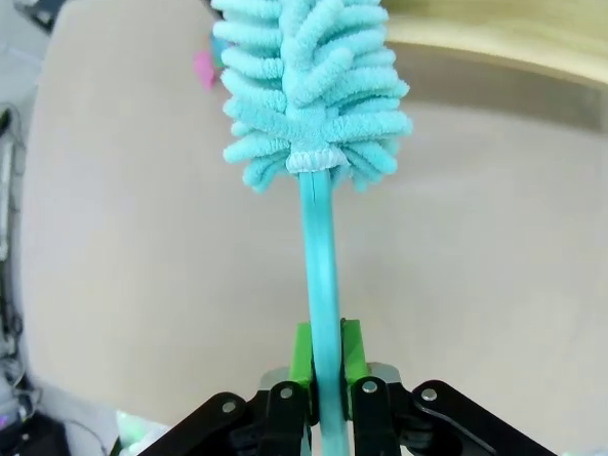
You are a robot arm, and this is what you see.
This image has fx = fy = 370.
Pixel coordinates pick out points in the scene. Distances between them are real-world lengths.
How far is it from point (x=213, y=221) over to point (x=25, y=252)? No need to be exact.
33 cm
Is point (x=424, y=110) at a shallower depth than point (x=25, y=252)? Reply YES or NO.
YES
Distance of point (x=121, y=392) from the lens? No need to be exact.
43 cm
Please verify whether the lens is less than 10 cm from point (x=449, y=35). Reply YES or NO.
NO
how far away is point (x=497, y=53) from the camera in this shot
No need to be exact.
20 cm
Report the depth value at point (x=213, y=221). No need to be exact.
40 cm
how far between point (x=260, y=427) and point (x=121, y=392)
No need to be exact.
44 cm
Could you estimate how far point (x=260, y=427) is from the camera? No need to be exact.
10 cm
